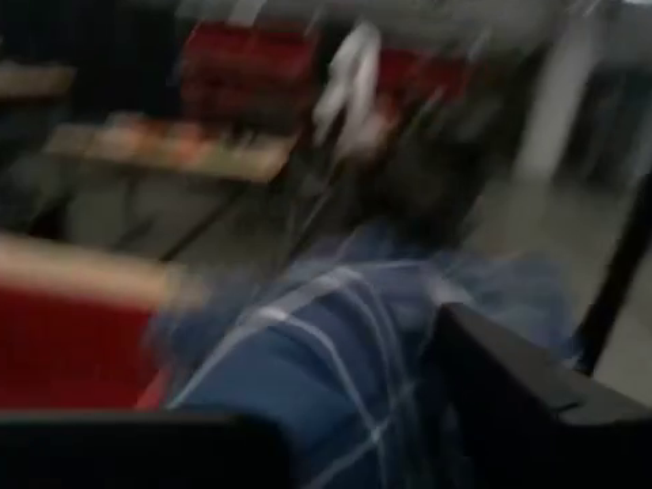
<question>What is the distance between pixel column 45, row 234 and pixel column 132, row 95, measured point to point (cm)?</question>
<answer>about 190.6 cm</answer>
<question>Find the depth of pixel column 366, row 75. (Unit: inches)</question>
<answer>about 95.4 in</answer>
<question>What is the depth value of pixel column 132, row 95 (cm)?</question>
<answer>about 383.2 cm</answer>
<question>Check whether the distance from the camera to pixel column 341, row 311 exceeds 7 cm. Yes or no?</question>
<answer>yes</answer>
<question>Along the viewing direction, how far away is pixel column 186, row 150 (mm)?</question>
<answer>about 2822 mm</answer>
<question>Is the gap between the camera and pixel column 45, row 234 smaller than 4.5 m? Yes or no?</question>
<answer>yes</answer>
